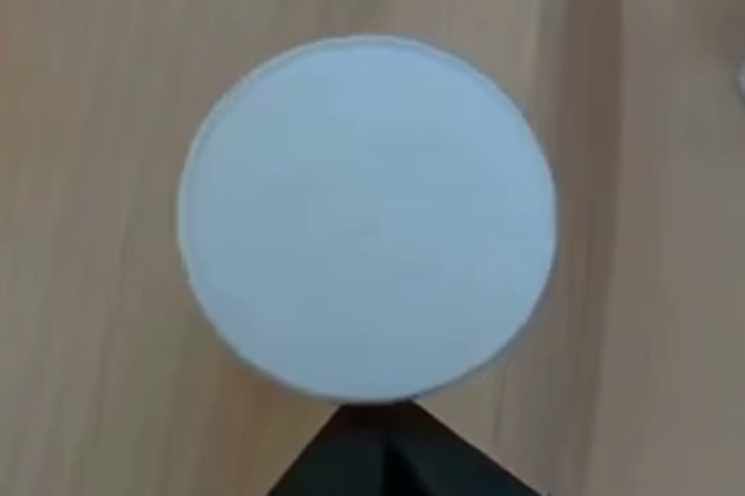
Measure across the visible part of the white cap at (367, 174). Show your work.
Real span ≈ 4.1 cm
Opposite edges: (367, 37), (367, 401)
Span in pixels = 401 - 37 = 364 px
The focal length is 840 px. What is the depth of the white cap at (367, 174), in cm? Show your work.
Depth = focal length × real span / span in pixels = 840 × 4.1 / 364 = 9.5 cm
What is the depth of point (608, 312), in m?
0.316
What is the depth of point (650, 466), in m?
0.307
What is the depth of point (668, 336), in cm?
31.5
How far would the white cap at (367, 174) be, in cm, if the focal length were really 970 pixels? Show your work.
Depth = focal length × real span / span in pixels = 970 × 4.1 / 364 = 10.9 cm
